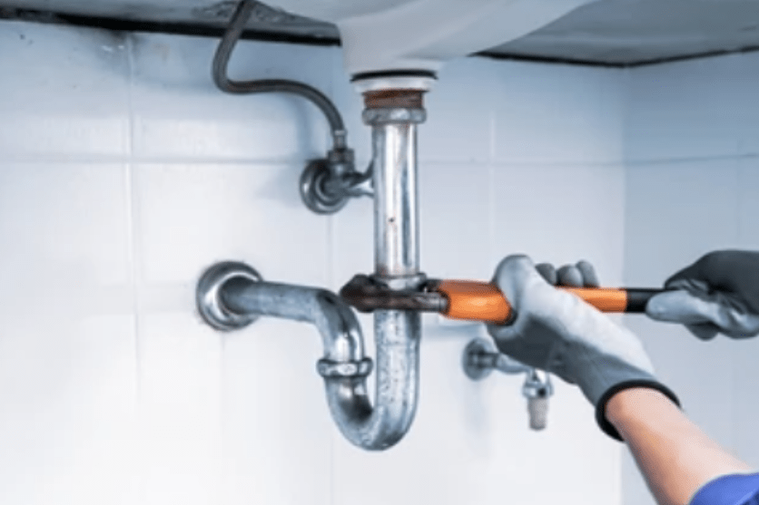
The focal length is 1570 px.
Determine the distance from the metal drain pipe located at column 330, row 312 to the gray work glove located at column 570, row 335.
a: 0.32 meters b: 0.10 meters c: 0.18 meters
c
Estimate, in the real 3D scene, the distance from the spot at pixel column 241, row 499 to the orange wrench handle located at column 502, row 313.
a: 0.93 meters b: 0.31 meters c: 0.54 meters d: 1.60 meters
b
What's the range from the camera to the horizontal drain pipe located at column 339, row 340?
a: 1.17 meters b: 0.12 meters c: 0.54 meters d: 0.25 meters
a
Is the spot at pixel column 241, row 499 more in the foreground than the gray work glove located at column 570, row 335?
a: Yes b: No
b
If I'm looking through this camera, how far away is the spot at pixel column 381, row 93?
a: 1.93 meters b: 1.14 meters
b
